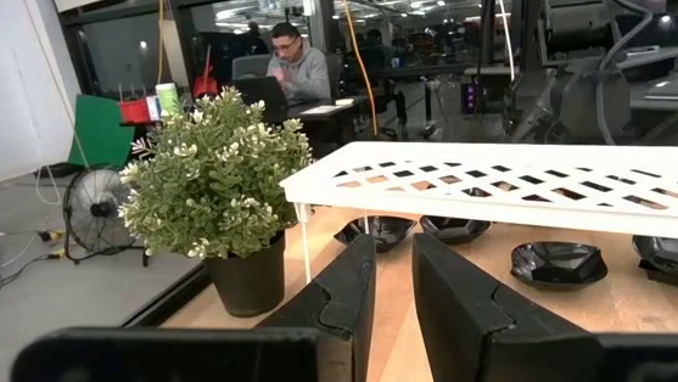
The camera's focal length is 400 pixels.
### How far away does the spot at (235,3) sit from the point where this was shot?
384.3 centimeters, roughly.

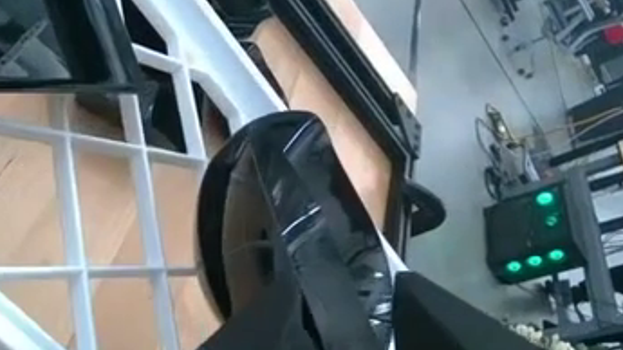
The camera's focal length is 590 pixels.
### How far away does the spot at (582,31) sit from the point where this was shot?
445.4 centimeters, roughly.

